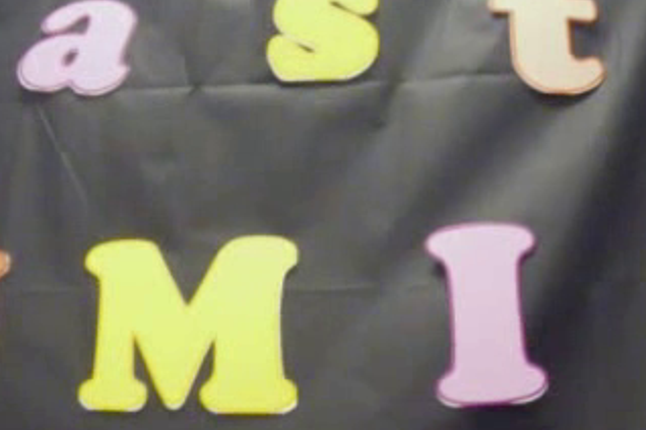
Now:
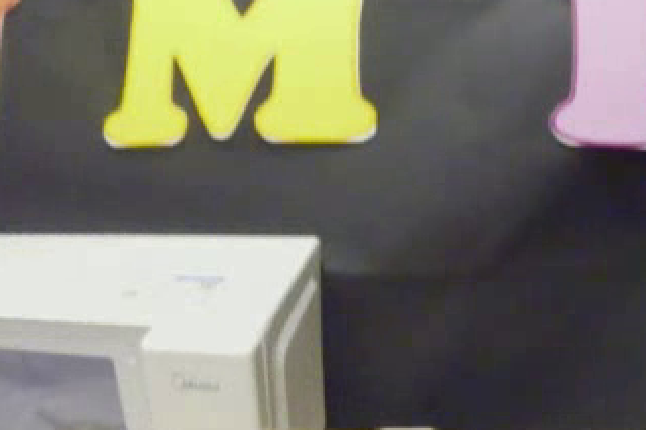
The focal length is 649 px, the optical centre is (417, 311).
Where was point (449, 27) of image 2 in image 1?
[352, 313]
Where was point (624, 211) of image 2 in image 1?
out of view
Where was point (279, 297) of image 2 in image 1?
out of view
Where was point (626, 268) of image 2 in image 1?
out of view
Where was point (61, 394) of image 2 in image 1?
out of view
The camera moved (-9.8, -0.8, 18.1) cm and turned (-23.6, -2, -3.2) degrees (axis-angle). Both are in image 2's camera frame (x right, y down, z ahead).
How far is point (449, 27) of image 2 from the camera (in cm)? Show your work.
In image 1: (352, 313)
Lens distortion: too large to triangulate
Depth by eye ≈ 72.8 cm
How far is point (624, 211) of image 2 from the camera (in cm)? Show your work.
In image 1: out of view, so can't triangulate
Depth by eye ≈ 79.9 cm
